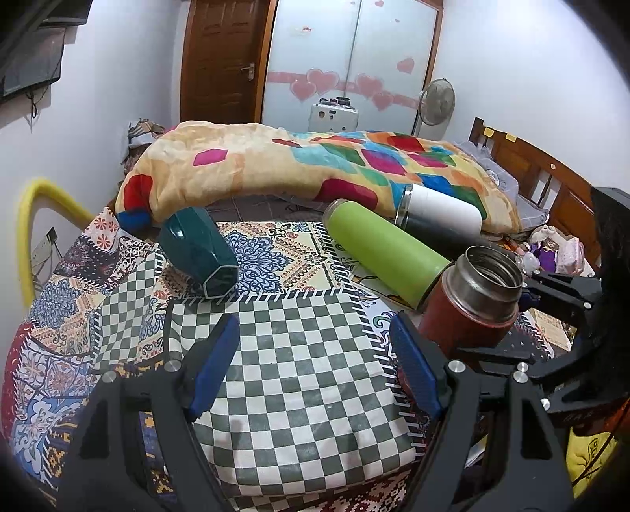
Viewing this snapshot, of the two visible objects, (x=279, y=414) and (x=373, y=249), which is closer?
(x=279, y=414)

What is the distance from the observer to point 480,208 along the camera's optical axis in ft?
2.483

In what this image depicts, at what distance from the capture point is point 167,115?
73.90 inches

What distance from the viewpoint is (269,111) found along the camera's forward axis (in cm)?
176.9

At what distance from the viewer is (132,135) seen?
3.887 ft

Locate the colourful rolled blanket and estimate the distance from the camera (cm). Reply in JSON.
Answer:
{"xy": [275, 161], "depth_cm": 53.5}

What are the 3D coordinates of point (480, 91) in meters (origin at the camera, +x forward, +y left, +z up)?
(1.171, -1.223, 1.201)

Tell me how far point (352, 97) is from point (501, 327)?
2197 mm

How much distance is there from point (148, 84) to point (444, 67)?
8.492ft

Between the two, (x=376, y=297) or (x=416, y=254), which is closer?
(x=416, y=254)

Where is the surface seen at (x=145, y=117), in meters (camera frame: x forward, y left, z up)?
(1.424, 1.434, 1.152)

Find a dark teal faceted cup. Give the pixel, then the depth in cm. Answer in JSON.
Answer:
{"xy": [199, 251], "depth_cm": 20.6}

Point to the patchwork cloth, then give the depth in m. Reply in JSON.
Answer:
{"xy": [299, 354], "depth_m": 0.195}

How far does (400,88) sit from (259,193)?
2.065 metres

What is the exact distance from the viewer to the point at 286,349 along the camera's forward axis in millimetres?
198

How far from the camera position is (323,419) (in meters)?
0.149

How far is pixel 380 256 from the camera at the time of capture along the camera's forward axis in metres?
0.255

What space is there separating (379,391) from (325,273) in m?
0.150

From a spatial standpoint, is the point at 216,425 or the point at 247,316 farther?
the point at 247,316

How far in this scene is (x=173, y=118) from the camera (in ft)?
6.627
